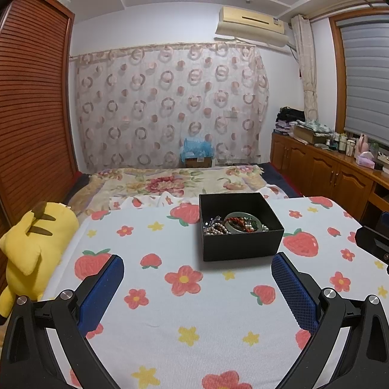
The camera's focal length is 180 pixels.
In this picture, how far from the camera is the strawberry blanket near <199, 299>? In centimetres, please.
Around 21.7 centimetres.
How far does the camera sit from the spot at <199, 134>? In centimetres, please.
Around 209.1 centimetres.
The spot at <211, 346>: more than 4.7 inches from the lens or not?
Yes.
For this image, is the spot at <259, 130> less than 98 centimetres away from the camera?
No.
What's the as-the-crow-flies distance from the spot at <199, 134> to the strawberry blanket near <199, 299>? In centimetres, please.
Around 205.6 centimetres.
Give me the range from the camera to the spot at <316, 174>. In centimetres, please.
Around 141.8 centimetres.
